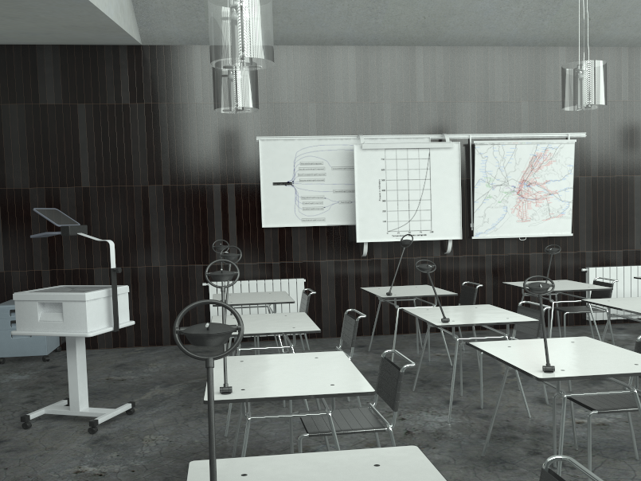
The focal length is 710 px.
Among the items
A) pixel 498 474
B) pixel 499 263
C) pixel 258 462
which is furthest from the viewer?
pixel 499 263

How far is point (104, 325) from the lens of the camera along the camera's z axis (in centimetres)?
469

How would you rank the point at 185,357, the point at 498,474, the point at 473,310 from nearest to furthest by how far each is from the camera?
the point at 498,474, the point at 473,310, the point at 185,357

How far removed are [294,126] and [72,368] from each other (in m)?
3.97

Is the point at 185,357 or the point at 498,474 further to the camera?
the point at 185,357

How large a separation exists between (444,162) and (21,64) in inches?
182

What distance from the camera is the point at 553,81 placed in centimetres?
823

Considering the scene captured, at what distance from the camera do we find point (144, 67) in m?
7.61

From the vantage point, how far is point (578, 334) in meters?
7.75

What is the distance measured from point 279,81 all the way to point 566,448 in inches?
201

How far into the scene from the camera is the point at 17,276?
7.45 metres

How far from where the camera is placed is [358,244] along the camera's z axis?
313 inches

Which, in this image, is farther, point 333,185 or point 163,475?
point 333,185

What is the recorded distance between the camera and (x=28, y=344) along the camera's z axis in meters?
6.96

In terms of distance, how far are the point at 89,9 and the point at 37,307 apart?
81.5 inches

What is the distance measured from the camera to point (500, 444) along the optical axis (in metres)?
4.17

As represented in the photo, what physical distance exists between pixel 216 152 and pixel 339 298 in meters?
2.11

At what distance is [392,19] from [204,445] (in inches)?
197

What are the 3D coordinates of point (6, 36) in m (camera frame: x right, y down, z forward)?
(-2.92, -1.90, 6.60)

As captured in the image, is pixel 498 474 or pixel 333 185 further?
pixel 333 185

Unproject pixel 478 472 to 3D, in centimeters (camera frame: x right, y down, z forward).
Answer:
(84, 123, 373)

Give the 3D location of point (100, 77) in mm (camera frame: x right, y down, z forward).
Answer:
(-2340, -1732, 7535)

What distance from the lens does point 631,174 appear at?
8371 mm
